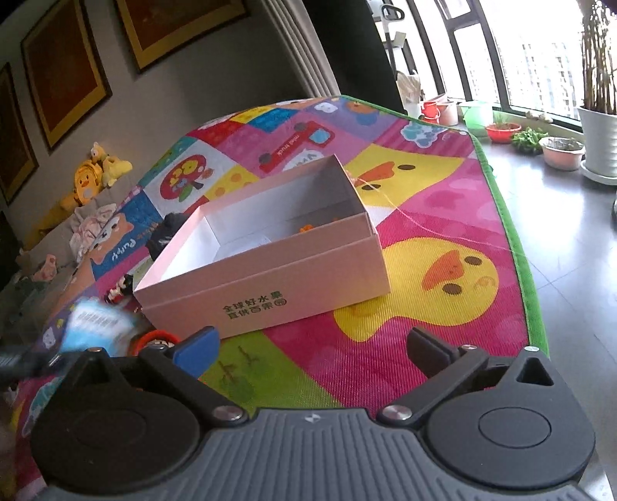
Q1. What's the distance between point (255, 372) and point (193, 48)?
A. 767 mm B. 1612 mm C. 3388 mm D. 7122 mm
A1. B

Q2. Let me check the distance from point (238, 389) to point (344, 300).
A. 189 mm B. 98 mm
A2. B

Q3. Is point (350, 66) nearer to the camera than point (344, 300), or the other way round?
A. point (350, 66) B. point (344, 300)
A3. B

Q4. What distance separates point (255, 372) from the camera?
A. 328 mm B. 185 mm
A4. B

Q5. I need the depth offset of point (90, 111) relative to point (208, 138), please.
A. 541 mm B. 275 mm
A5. A

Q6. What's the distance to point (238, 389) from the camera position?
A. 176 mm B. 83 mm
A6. A

